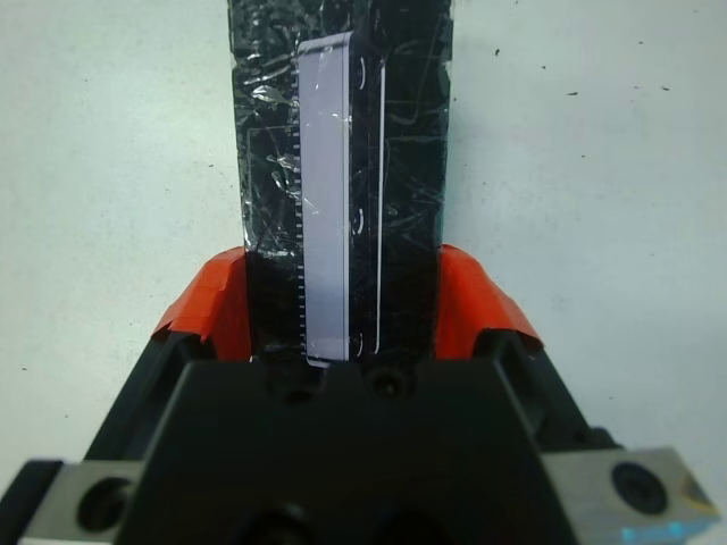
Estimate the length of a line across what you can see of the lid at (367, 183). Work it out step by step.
Real size ≈ 6.0 cm
Edges: (241, 183), (443, 183)
Size in the image = 443 − 241 = 202 px
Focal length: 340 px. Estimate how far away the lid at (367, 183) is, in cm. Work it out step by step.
Distance = focal length × real size / size in the image = 340 × 6.0 / 202 = 10.1 cm
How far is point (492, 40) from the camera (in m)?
0.135
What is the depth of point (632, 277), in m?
0.145
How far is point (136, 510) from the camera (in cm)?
4.1
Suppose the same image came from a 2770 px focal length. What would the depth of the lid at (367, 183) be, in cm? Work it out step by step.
Distance = focal length × real size / size in the image = 2770 × 6.0 / 202 = 82.3 cm
